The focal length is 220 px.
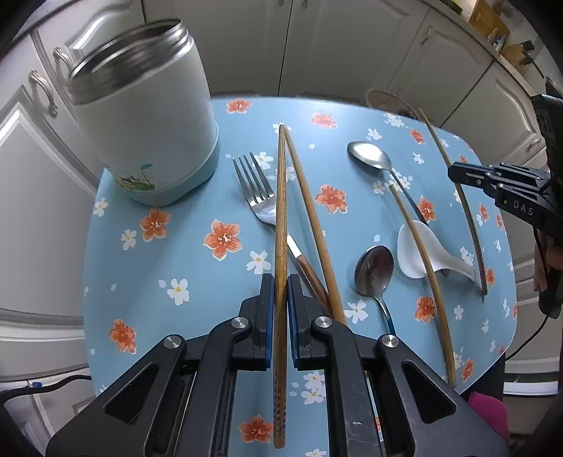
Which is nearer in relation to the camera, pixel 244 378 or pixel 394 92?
pixel 244 378

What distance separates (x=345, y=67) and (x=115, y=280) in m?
0.899

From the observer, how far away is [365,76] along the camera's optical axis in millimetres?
653

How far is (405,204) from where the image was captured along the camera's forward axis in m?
0.197

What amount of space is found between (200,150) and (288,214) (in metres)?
0.087

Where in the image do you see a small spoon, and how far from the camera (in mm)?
[374, 271], 151 mm

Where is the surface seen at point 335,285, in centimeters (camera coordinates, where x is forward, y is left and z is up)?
(15.2, -4.2, -4.1)

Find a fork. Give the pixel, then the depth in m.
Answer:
[255,190], 0.178 m

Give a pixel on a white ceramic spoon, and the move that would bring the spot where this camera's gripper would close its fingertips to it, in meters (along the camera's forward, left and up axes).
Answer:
(409, 255), offset (0.040, -0.118, 0.011)

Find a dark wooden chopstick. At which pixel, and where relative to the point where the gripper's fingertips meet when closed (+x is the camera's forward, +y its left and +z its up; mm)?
(280, 211), offset (13, -2, 47)

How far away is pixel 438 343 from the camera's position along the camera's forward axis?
0.497ft

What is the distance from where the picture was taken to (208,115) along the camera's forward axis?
0.141 m

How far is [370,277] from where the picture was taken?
151 mm

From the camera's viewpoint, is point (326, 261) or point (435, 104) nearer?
point (326, 261)

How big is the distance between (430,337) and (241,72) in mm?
879

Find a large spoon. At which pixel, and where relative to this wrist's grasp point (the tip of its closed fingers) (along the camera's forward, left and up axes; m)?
[373,158], offset (0.069, -0.098, 0.108)

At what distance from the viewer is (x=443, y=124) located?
33.00 inches

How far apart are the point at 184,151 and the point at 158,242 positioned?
7.7cm

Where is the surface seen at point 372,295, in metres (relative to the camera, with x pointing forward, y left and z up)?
(0.159, -0.076, -0.054)

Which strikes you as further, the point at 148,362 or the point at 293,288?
the point at 293,288

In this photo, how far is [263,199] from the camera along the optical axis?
0.178 m

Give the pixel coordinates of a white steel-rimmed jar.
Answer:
(141, 116)

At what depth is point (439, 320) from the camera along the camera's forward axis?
6.06 inches
